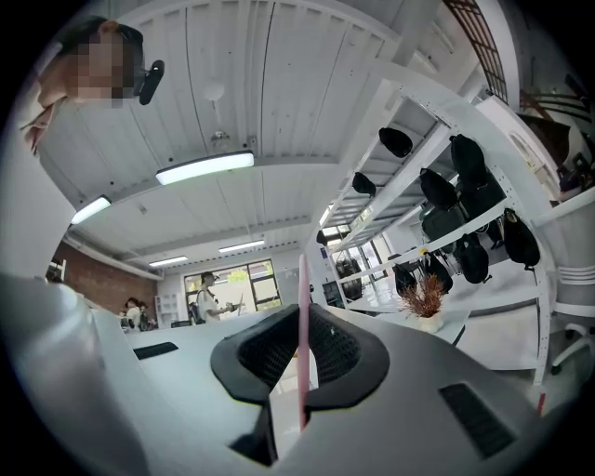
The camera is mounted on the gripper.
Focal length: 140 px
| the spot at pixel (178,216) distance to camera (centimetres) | 226.4 |
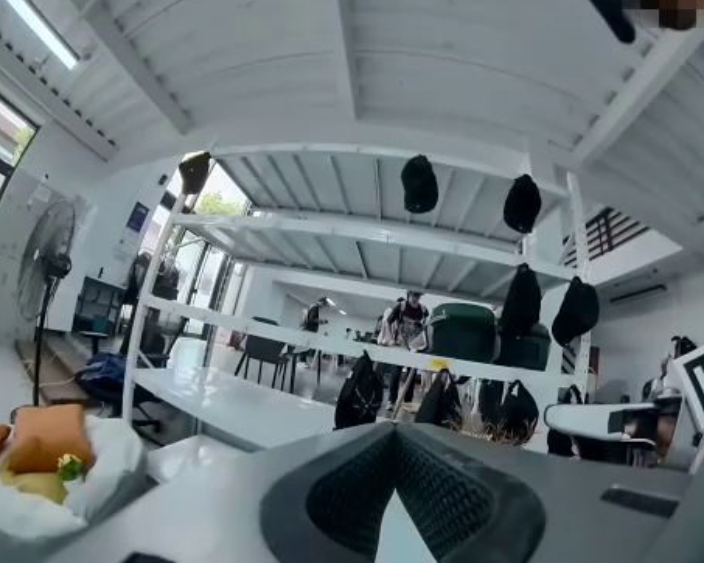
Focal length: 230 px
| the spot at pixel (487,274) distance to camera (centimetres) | 97.0 |
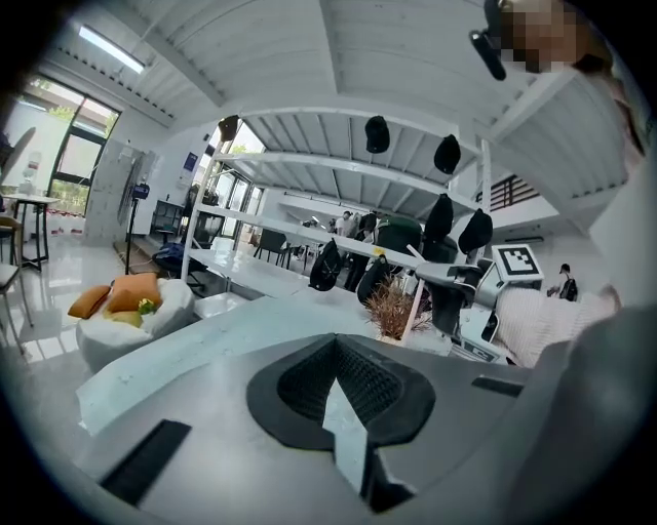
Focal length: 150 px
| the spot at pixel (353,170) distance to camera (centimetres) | 77.0 |
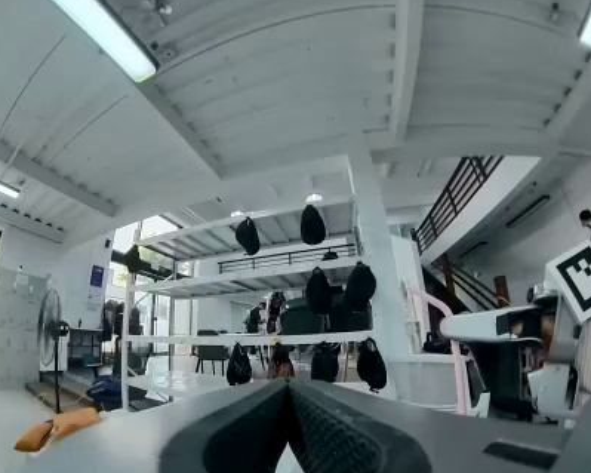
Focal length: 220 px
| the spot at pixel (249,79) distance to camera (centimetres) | 164.6 |
